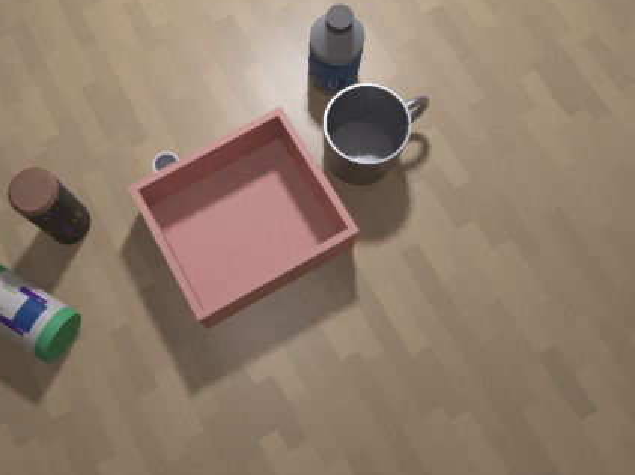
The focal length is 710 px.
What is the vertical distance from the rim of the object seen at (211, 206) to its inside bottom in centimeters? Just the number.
6.9
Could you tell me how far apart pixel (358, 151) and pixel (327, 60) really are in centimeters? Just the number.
12.2
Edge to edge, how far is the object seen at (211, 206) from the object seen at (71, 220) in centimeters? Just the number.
6.3
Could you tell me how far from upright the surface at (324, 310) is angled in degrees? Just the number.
90
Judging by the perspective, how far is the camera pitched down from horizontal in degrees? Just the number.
76
